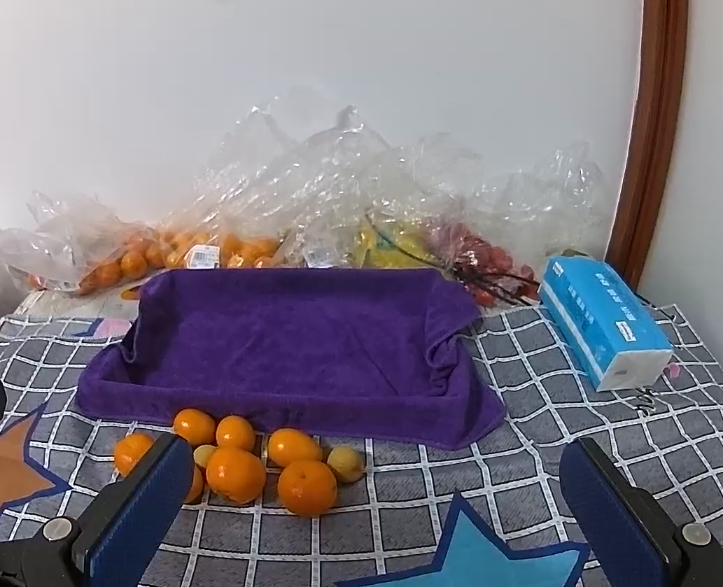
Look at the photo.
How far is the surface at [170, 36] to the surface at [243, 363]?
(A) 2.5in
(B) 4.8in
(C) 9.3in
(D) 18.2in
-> D
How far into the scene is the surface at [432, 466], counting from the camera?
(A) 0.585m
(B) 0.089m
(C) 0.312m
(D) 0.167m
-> C
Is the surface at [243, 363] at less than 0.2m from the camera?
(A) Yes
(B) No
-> B
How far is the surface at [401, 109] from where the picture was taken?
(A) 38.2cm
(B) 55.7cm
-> B
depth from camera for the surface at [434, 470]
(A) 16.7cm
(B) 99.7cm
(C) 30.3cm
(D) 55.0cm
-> C
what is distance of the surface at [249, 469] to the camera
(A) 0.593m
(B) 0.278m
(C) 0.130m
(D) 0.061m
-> B
